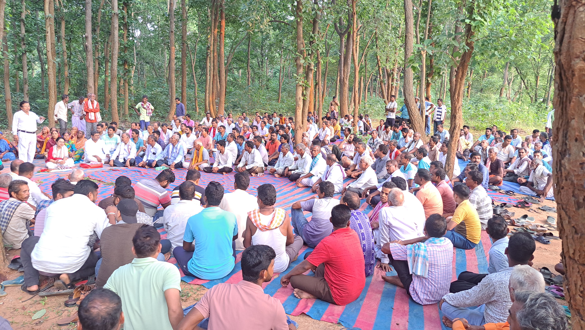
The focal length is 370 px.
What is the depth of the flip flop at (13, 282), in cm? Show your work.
Endpoints: (0, 284), (23, 276)
Physical size ≈ 29.3 cm
Size in the image = sqrt((23 - 0)^2 + (284 - 276)^2) = 24 px
Depth = focal length * physical size / size in the image = 370 * 29.3 / 24 = 451.7 cm
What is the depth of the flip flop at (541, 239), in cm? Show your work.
Endpoints: (532, 235), (550, 243)
Physical size ≈ 29.2 cm
Size in the image = sqrt((550 - 532)^2 + (243 - 235)^2) = 20 px
Depth = focal length * physical size / size in the image = 370 * 29.2 / 20 = 540.2 cm
